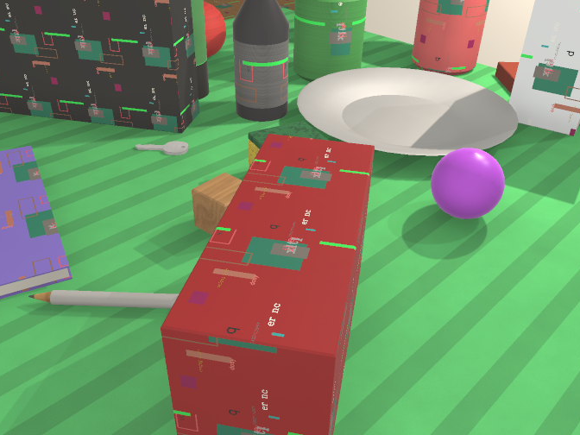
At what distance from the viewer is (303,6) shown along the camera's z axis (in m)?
0.652

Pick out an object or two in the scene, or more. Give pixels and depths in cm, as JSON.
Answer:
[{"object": "box", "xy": [273, 296], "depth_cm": 22.5}, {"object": "plate", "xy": [407, 110], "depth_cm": 62.1}, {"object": "pen", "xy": [107, 299], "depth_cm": 35.6}, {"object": "key", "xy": [167, 148], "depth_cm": 53.8}]

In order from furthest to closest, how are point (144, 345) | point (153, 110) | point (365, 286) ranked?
point (153, 110) > point (365, 286) > point (144, 345)

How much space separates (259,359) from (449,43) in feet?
1.979

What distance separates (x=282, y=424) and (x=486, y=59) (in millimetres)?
824

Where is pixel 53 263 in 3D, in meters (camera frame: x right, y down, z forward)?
(-0.160, 0.031, 0.379)

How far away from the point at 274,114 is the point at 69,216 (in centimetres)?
24.6

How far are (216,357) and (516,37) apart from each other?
2.675 ft

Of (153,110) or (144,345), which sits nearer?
(144,345)

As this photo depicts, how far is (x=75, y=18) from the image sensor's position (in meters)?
0.526

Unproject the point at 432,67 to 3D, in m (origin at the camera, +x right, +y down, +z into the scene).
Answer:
(0.187, -0.196, 0.726)

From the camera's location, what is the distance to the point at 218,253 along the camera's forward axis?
0.248 m

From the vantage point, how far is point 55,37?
1.776 feet

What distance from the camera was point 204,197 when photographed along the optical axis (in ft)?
1.345

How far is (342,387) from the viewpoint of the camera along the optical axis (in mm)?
312

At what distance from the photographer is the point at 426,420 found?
11.59 inches

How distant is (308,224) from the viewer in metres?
0.267

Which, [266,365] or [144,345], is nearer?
[266,365]
